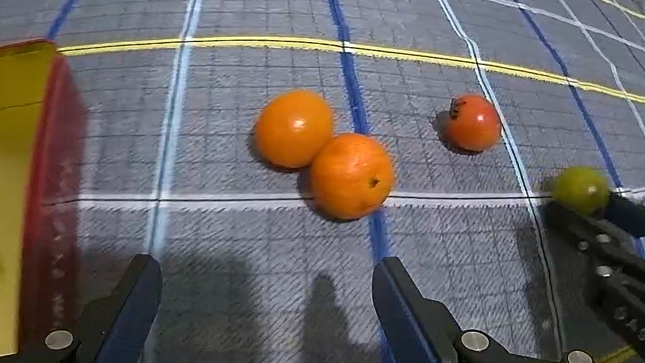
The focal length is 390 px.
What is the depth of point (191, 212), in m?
0.18
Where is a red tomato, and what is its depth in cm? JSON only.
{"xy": [473, 122], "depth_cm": 18.9}
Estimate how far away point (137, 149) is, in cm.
19.5
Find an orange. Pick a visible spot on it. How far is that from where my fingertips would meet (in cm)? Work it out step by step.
Where the fingertips would meet: pixel (263, 260), depth: about 13.1 cm
Orange: pixel (353, 171), depth: about 16.0 cm
Forward = object depth - fingertip depth = 16.0 - 13.1 = 2.9 cm
Right of the fingertips: about 3.7 cm
Down from the fingertips: about -2.9 cm
Distance = sqrt(forward^2 + right^2 + down^2) = sqrt(2.9^2 + 3.7^2 + (-2.9)^2) = 5.5 cm
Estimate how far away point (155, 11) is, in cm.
26.0
